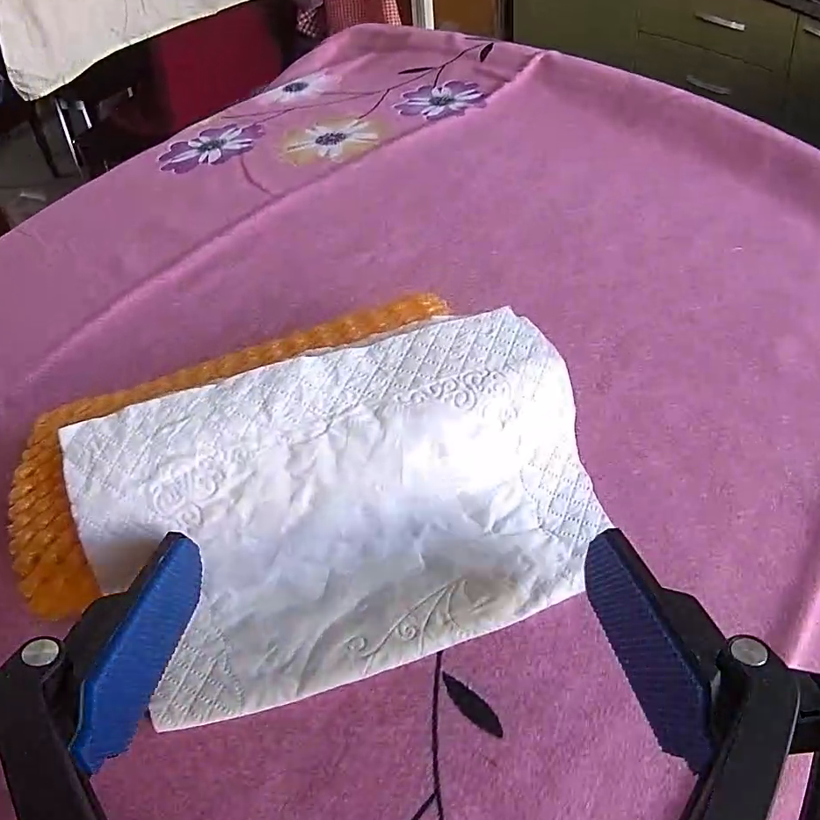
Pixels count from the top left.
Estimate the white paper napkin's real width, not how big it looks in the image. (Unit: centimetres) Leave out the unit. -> 8.2
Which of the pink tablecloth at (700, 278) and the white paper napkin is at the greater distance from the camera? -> pink tablecloth
